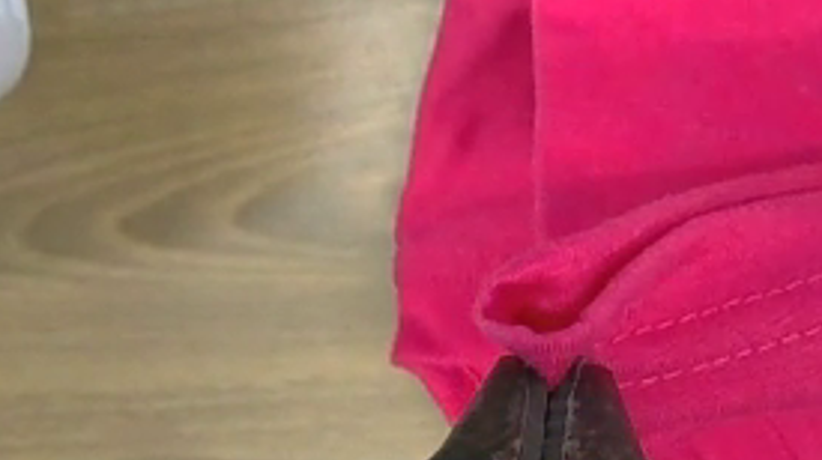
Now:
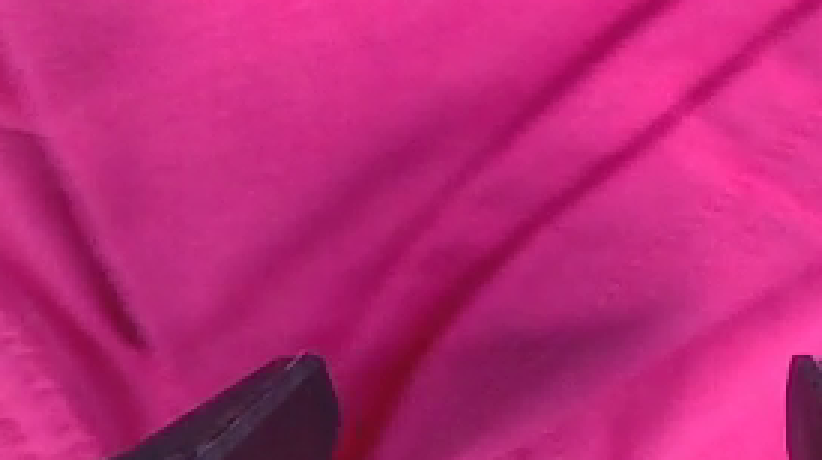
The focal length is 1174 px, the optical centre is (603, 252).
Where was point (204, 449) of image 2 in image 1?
on the gripper
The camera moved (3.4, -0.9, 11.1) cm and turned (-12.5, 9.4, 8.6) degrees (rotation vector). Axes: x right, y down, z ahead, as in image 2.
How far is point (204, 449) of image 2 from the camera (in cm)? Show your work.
Match in image 1: it moves with the camera, so can't triangulate
Depth ≈ 10.9 cm
